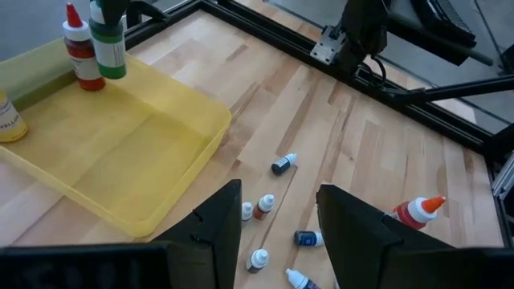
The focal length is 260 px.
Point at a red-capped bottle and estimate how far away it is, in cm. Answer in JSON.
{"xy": [77, 35], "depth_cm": 32.0}
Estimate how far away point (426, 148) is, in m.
0.524
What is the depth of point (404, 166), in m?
0.474
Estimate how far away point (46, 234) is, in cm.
26.6
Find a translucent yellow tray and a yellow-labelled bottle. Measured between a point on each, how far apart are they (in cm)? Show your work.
Translucent yellow tray: pixel (118, 144), depth: about 34.7 cm
Yellow-labelled bottle: pixel (13, 127), depth: about 29.9 cm
Offset in the image plane: about 9.9 cm
Depth offset = 34.7 - 29.9 = 4.8 cm
Straight-line distance = sqrt(offset in the image plane^2 + depth offset^2) = sqrt(9.9^2 + 4.8^2) = 11.0 cm
